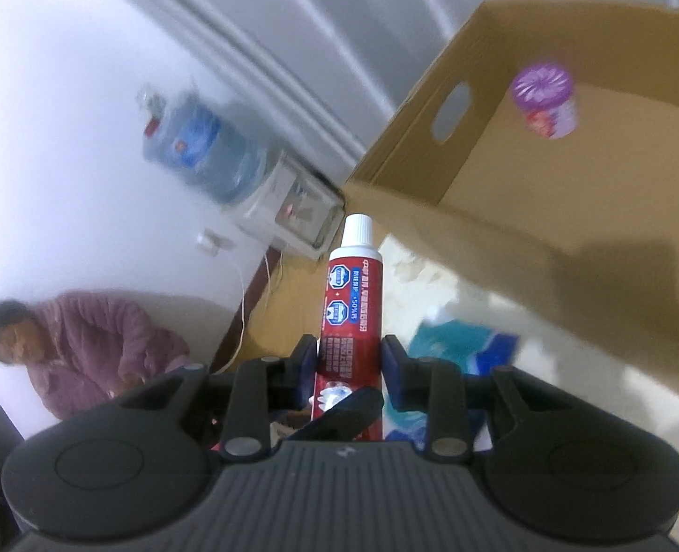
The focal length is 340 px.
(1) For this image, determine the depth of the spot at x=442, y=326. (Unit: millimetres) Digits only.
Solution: 265
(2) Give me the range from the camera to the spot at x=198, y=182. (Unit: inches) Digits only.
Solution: 41.7
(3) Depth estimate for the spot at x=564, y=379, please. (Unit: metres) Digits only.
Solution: 0.222
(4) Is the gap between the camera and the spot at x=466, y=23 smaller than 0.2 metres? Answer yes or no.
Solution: no
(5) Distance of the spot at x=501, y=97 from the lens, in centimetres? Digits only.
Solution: 35.9
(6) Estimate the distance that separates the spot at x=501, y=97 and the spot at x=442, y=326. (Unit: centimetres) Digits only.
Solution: 30.1
